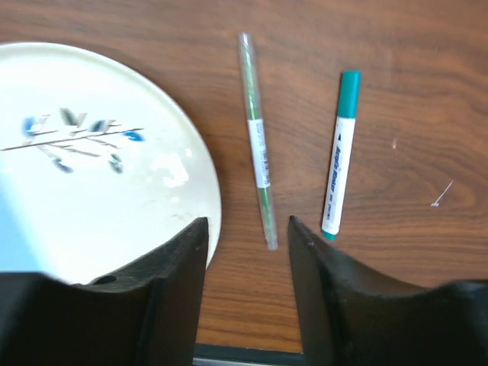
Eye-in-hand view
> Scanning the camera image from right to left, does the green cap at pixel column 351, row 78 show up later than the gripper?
no
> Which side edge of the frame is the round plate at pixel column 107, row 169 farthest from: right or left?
right
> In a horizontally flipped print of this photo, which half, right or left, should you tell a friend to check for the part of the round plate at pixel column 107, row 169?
right
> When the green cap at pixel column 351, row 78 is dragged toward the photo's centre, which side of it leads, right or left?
left
